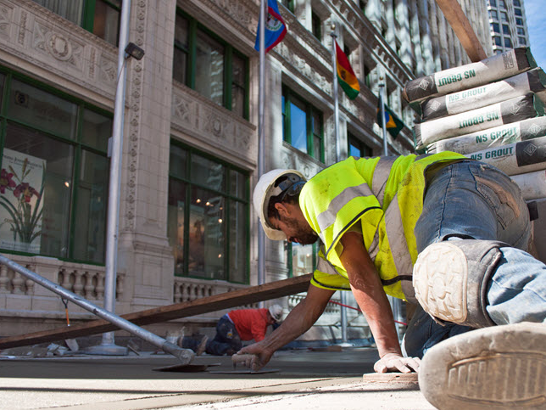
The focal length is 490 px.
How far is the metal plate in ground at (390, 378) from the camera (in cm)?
206.4
